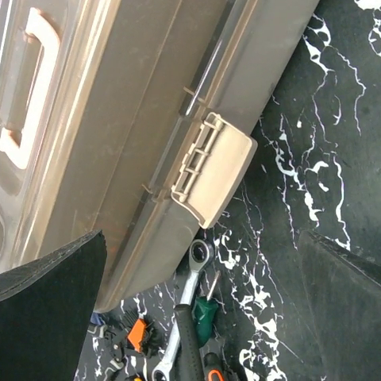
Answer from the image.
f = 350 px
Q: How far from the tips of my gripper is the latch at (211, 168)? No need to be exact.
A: I'd put it at 16 cm.
